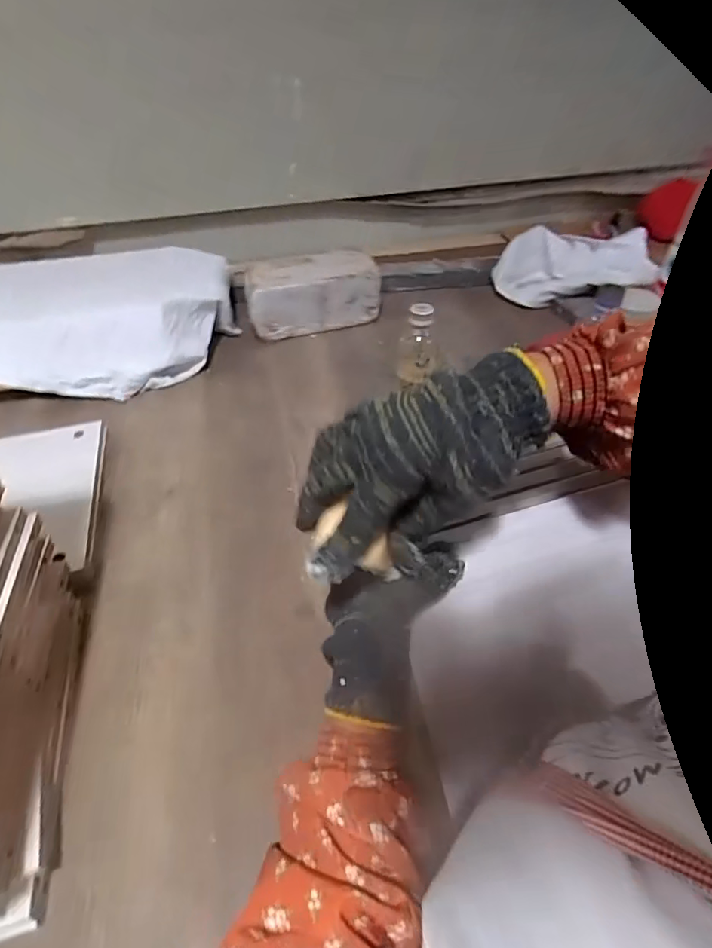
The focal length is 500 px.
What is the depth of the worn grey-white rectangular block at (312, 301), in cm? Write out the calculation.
Endpoints: (246, 305), (381, 283)
Physical size: about 25.3 cm
Apparent size = sqrt((381 - 246)^2 + (305 - 283)^2) = 137 px
Distance from the camera = focal length * physical size / apparent size = 500 * 25.3 / 137 = 92.3 cm
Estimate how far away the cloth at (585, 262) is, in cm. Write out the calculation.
Endpoints: (490, 276), (647, 244)
Physical size: about 30.1 cm
Apparent size = sqrt((647 - 490)^2 + (276 - 244)^2) = 160 px
Distance from the camera = focal length * physical size / apparent size = 500 * 30.1 / 160 = 94.1 cm
